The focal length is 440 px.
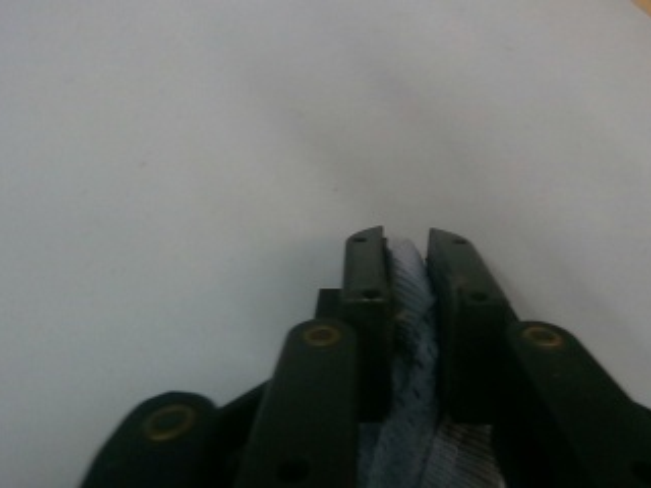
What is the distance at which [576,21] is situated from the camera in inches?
5.27

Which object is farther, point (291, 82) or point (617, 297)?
point (291, 82)

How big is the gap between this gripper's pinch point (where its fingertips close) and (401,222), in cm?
1.3

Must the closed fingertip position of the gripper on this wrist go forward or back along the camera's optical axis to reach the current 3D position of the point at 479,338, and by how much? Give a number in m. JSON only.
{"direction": "back", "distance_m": 0.040}

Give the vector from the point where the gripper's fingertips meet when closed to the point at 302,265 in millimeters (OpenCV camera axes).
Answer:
(-24, -1, 2)

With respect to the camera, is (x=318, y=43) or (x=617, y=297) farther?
(x=318, y=43)

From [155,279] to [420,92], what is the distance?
8.9 centimetres

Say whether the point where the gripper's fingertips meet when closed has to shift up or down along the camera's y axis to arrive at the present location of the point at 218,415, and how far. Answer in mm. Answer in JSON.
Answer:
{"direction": "down", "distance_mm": 17}

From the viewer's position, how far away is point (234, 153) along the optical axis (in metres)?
0.123

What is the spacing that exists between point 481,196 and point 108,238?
0.321 feet

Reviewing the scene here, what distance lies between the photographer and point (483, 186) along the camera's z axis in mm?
118

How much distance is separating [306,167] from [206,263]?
36 millimetres

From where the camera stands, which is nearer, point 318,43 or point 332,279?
point 332,279

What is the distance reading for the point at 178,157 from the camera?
0.403ft

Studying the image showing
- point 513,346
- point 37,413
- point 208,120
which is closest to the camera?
point 513,346

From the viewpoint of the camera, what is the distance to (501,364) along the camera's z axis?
2.71 inches

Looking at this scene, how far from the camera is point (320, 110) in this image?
4.96 inches

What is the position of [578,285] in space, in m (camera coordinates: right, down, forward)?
(0.066, 0.011, 0.109)

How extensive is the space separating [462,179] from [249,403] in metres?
0.083

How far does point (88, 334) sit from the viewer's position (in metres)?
0.110

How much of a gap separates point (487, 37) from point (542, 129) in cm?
3.4

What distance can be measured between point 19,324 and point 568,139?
0.497ft

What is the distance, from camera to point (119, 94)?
129mm

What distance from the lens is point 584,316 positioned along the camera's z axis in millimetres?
107

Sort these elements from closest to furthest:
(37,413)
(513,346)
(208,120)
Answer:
(513,346), (37,413), (208,120)

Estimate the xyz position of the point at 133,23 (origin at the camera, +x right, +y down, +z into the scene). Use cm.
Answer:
(-5.7, -6.6, 13.6)

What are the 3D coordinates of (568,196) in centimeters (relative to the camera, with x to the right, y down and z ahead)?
(6.7, -1.3, 11.7)
